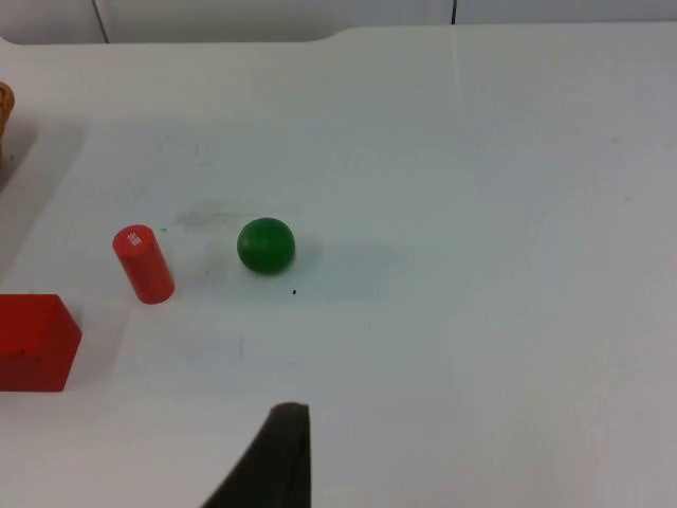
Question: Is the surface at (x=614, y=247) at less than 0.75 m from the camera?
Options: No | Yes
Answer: Yes

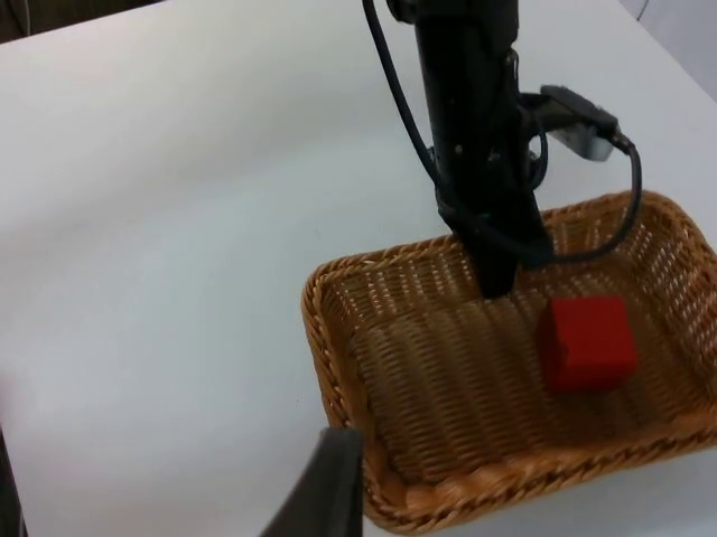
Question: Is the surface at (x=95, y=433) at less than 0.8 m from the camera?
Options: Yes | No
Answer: Yes

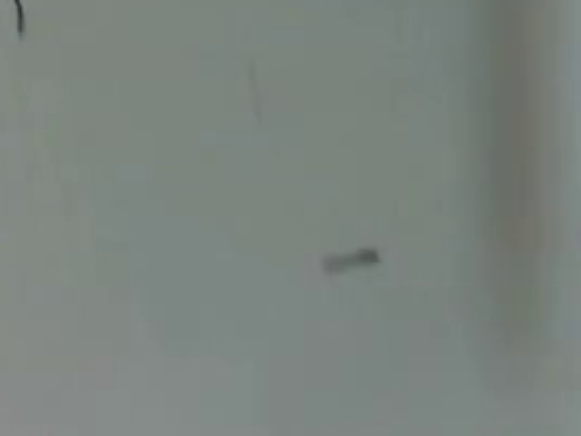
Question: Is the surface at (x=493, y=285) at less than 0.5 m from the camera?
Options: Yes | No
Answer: Yes

